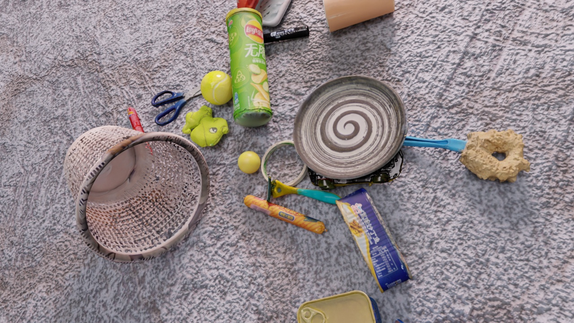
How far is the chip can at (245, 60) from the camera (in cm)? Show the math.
Edge pixels: (242, 8), (254, 126)
Actual size across the view ≈ 22.3 cm
Size in pixels = sqrt((254 - 242)^2 + (126 - 8)^2) = 119 px
Focal length ≈ 410 px
Depth = focal length * actual size / size in pixels = 410 * 22.3 / 119 = 76.8 cm
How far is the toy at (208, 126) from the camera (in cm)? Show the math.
Edge pixels: (186, 113), (220, 140)
Actual size across the view ≈ 8.3 cm
Size in pixels = sqrt((220 - 186)^2 + (140 - 113)^2) = 43 px
Depth = focal length * actual size / size in pixels = 410 * 8.3 / 43 = 79.1 cm
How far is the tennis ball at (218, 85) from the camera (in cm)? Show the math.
Edge pixels: (216, 70), (216, 105)
Actual size across the view ≈ 6.7 cm
Size in pixels = 105 - 70 = 35 px
Depth = focal length * actual size / size in pixels = 410 * 6.7 / 35 = 78.5 cm
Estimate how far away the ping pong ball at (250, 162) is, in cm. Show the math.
Edge pixels: (237, 162), (260, 162)
Actual size across the view ≈ 4.1 cm
Size in pixels = 260 - 237 = 23 px
Depth = focal length * actual size / size in pixels = 410 * 4.1 / 23 = 73.1 cm
